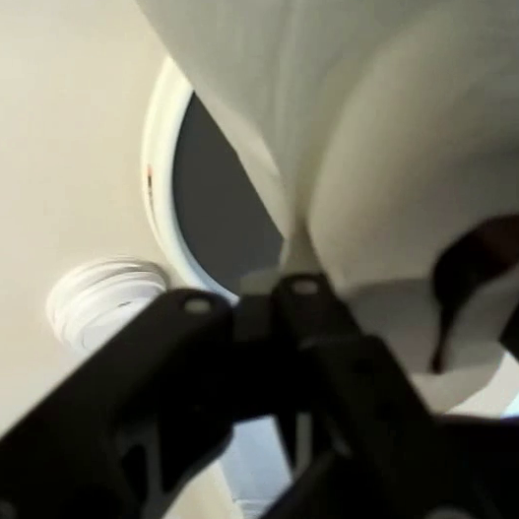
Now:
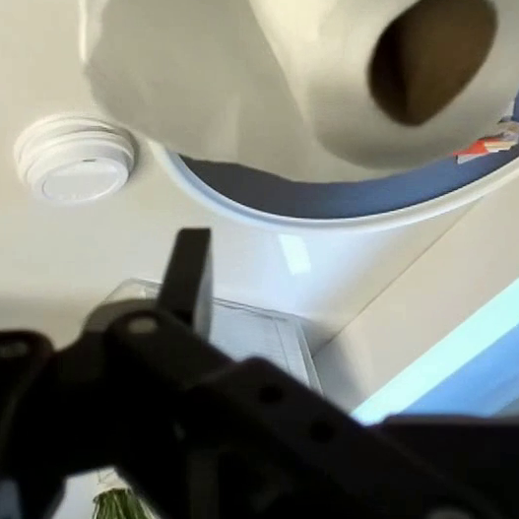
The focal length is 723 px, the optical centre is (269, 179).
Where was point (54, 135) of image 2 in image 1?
[84, 286]
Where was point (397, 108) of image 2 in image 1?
moved
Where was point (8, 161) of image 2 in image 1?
[42, 322]
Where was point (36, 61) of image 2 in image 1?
[53, 219]
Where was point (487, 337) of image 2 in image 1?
out of view
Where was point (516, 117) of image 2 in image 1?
out of view
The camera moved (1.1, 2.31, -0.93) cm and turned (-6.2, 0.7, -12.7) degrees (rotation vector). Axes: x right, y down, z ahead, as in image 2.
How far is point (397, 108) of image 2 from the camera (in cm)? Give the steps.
Same point in image 1: it moved, so can't triangulate
Depth by eye ≈ 21.4 cm
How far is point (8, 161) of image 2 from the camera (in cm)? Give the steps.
Same point in image 1: (42, 322)
Lens distortion: small
Corrected for the turn = (42, 322) rotated by (6.2, -0.7, 12.7) degrees = (18, 190)
Disparity in y = 190 − 161 = 29 px
Pixels from centre = 190 − 179 = 11 px
Depth = (focal length × move down − pixels from centre × move ahead) ÷ disparity = (723 × 2.31 − 11 × (-0.93)) ÷ 29 = (1670.13 − (-10.23)) ÷ 29 = 1680.36 ÷ 29 = 57.9 cm
